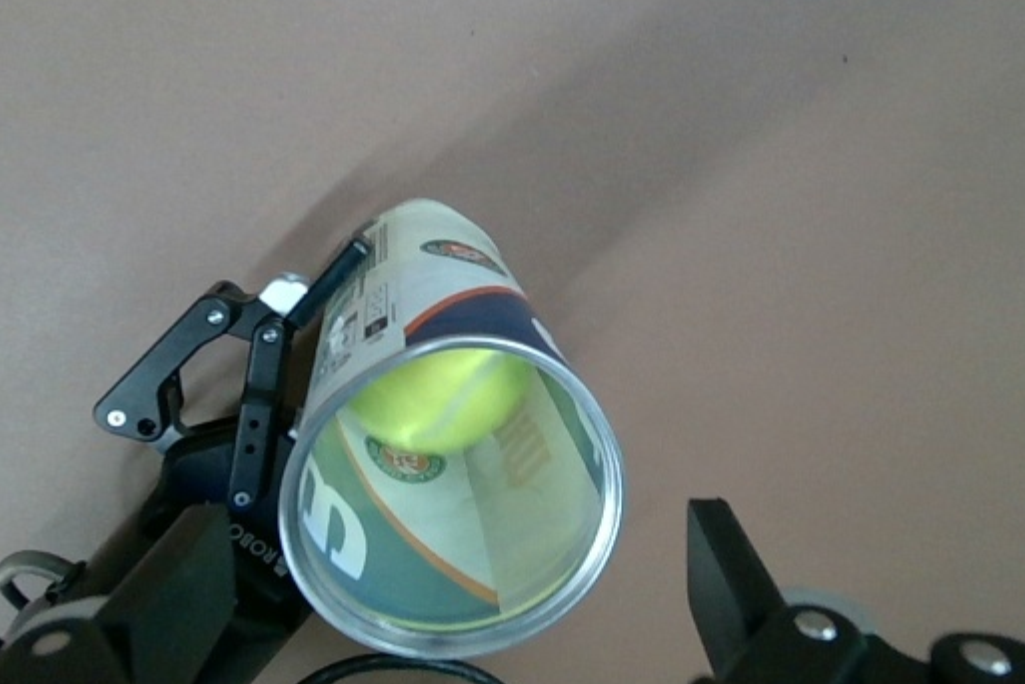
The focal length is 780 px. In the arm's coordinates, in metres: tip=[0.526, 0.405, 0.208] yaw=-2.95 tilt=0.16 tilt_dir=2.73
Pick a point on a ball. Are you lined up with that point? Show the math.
Ball: pixel (440, 401)
Going straight down, the gripper lands at: (443, 388)
Error right in the picture ≈ -0.001 m
Error up in the picture ≈ -0.005 m
Picture right, in the arm's axes = (cos(yaw), sin(yaw)) = (cos(-2.95), sin(-2.95)) = (-0.982, -0.190)
Picture up, in the arm's axes = (-sin(yaw), cos(yaw)) = (0.190, -0.982)
Move = error right × picture right + error up × picture up = -0.001 × (-0.982, -0.190) + (-0.005) × (0.190, -0.982) = (0.000, 0.005) m
Goal = tip + move = (0.526, 0.405) + (0.000, 0.005) = (0.526, 0.410) m
Distance to move = √(0.000² + 0.005²) = 0.005 m
Lined up (within 0.02 m)? 0.005 < 0.02, so yes
